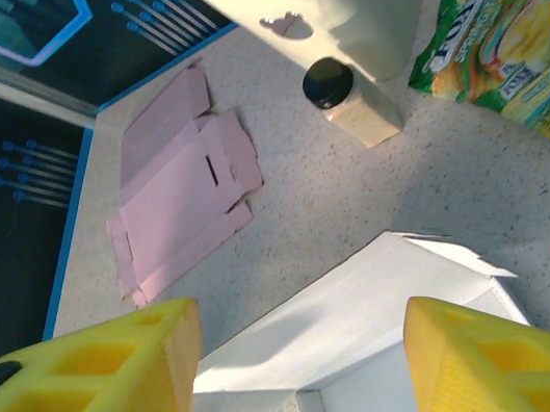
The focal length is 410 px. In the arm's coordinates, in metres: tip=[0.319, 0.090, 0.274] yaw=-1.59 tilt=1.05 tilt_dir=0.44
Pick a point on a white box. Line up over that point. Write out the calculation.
White box: at (377, 318)
Going straight down, the gripper lands at: (532, 338)
Offset right in the picture ≈ -0.080 m
Offset up in the picture ≈ 0.013 m
Picture right, in the arm's axes = (cos(yaw), sin(yaw)) = (cos(-1.59), sin(-1.59)) = (-0.019, -1.000)
Picture up, in the arm's axes = (-sin(yaw), cos(yaw)) = (1.000, -0.019)
Move = offset right · picture right + offset up · picture up = -0.080 · (-0.019, -1.000) + 0.013 · (1.000, -0.019) = (0.015, 0.080) m
New position = tip + move = (0.319, 0.090) + (0.015, 0.080) = (0.334, 0.170) m
Distance to move = √(0.015² + 0.080²) = 0.081 m
Lined up before the move (within 0.02 m)? 0.081 ≥ 0.02, so no
